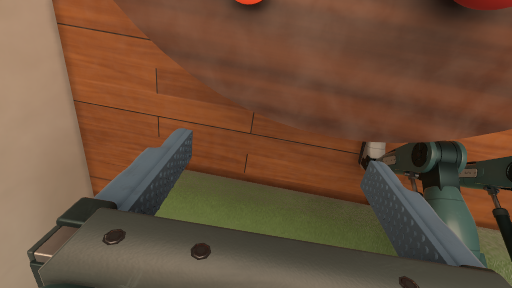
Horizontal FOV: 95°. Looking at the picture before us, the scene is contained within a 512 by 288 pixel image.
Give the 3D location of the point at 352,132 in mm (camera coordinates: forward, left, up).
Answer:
(338, -137, 16)

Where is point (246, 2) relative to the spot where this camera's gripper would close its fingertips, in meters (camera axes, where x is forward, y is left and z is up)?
(0.110, 0.025, 0.165)

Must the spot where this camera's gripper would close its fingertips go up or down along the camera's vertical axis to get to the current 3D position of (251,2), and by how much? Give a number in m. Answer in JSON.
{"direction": "up", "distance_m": 0.165}

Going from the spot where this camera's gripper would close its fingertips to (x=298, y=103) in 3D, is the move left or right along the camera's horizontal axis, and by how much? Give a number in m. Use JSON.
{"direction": "right", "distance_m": 0.044}

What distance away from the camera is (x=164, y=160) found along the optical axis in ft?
0.367

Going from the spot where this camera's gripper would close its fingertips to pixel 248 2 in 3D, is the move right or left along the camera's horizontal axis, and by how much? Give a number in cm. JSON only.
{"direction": "left", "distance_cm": 2.3}

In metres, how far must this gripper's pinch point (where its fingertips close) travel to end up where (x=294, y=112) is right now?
0.194

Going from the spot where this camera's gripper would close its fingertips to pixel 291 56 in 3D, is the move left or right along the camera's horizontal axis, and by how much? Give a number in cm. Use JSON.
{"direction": "right", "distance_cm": 3.0}

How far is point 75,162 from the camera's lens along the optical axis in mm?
1319

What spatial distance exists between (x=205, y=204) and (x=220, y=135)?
35.4 cm

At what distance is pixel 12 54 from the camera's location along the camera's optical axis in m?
0.908

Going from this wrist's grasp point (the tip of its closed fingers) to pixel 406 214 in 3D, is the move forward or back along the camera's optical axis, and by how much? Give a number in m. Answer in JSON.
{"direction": "back", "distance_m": 0.045}

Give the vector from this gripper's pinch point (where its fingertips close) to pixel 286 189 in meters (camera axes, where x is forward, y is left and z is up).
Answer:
(1.094, -0.145, -0.229)

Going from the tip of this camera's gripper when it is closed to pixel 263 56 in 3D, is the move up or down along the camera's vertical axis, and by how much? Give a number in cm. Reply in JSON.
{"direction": "up", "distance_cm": 12.1}

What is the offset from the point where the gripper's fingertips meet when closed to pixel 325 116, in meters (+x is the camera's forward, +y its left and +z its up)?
(0.180, -0.082, 0.048)

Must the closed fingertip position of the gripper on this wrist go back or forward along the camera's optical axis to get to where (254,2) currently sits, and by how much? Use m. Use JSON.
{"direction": "forward", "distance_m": 0.110}

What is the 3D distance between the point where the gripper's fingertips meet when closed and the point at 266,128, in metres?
1.029

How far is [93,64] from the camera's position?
112.9cm
